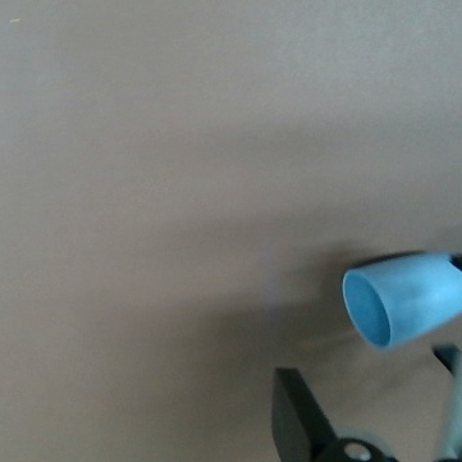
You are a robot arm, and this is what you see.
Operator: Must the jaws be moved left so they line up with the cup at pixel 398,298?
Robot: no
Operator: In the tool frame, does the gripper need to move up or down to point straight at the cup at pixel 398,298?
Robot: Move the gripper down.
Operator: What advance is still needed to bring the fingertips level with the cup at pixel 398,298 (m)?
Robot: Around 0.257m forward.
